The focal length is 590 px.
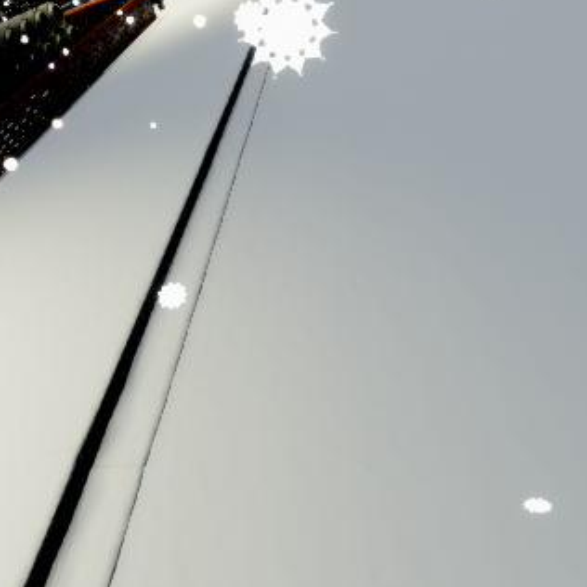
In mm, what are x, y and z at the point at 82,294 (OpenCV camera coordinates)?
(-2114, 5, 5668)

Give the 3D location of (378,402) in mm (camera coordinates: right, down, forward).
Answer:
(509, 688, 3930)

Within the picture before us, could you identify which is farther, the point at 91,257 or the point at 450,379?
the point at 91,257

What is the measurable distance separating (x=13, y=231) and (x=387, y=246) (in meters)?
5.25

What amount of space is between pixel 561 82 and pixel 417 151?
1699mm

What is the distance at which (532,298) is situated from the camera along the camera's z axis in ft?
14.0

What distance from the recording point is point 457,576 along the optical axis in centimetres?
297

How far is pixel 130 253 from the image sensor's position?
605 cm

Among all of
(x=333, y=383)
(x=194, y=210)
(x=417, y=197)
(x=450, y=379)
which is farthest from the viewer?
(x=194, y=210)

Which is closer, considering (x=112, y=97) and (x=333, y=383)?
(x=333, y=383)

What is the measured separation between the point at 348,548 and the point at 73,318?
3.36 metres

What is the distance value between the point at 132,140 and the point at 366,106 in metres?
3.75

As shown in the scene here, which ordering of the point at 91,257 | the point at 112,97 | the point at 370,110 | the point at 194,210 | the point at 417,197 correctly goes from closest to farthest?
the point at 417,197, the point at 91,257, the point at 194,210, the point at 370,110, the point at 112,97

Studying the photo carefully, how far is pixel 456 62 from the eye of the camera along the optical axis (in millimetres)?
8163

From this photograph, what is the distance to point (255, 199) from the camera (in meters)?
6.75

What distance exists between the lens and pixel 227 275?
5658 millimetres

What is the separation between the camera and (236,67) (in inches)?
413

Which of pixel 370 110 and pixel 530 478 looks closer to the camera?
pixel 530 478

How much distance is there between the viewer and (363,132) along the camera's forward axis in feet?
24.0

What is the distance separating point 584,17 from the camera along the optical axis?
7.97m

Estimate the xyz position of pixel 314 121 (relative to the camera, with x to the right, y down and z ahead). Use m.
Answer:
(0.24, -2.33, 8.10)

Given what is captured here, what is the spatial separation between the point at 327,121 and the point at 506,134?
8.23 feet

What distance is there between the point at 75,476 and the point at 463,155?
4.64 m
